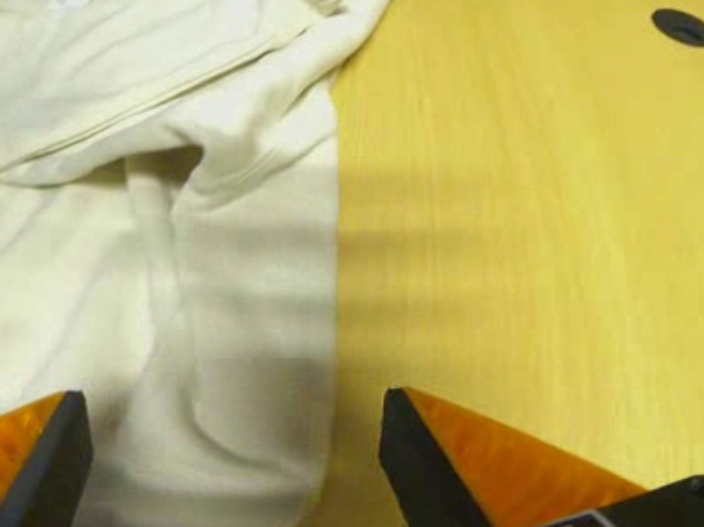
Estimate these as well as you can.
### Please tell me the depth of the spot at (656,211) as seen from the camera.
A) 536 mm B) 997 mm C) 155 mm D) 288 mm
D)

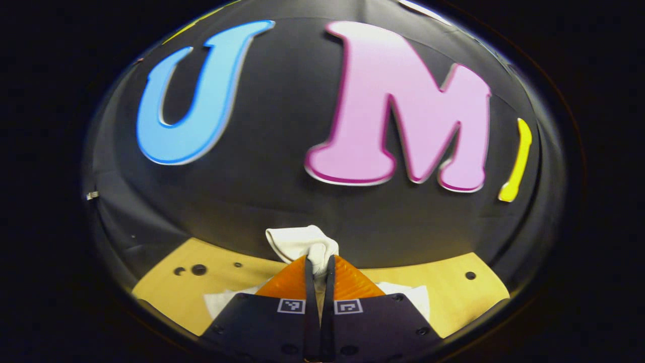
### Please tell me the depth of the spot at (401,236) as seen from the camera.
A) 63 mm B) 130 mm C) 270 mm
C)

